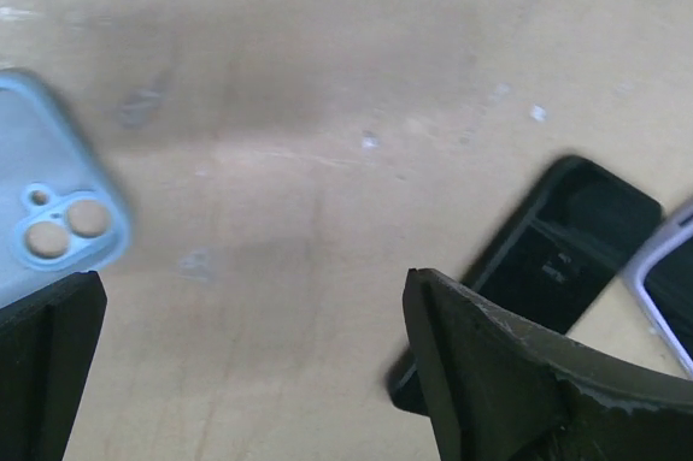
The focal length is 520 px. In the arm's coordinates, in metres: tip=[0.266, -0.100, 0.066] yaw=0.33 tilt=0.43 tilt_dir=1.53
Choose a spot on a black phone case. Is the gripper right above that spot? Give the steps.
Black phone case: pixel (585, 218)
Where the gripper would land: (237, 195)
Error right in the image ≈ 0.152 m
Error up in the image ≈ -0.020 m
Image right, in the arm's axes = (cos(yaw), sin(yaw)) = (cos(0.33), sin(0.33)) = (0.946, 0.324)
Image up, in the arm's axes = (-sin(yaw), cos(yaw)) = (-0.324, 0.946)
Move = error right × image right + error up × image up = 0.152 × (0.946, 0.324) + (-0.020) × (-0.324, 0.946) = (0.150, 0.030) m
Target = tip + move = (0.266, -0.100) + (0.150, 0.030) = (0.416, -0.070) m
Length of the move = √(0.150² + 0.030²) = 0.153 m
Lined up (within 0.02 m)? 0.153 ≥ 0.02, so no
